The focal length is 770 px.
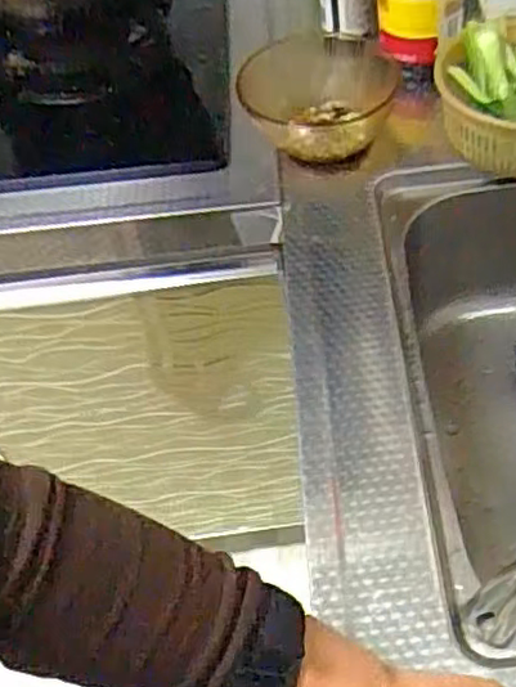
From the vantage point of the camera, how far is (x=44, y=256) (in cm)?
85.8

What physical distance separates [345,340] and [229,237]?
227 mm

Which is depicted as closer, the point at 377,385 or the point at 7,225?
the point at 377,385

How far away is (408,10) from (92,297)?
46.9 centimetres

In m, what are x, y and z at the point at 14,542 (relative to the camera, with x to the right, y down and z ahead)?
(-0.096, 0.081, 0.323)

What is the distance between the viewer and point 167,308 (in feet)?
3.072

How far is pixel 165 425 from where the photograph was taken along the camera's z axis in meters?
1.095

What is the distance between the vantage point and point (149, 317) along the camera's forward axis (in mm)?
945

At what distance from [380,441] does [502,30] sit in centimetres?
50.4

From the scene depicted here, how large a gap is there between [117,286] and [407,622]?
54.5cm

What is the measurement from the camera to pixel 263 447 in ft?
3.733

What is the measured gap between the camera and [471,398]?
82.2 centimetres

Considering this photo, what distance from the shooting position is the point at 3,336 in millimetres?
968

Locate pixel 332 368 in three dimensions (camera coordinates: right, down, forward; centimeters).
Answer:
(6.4, 2.2, 65.2)

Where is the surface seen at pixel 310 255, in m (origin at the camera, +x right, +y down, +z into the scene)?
(0.061, -0.093, 0.863)

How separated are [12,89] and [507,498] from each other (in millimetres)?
756

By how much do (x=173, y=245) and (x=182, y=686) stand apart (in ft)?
1.871

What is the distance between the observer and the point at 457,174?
80.3 cm

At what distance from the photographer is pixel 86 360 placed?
0.998m

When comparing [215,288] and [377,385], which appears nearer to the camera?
[377,385]
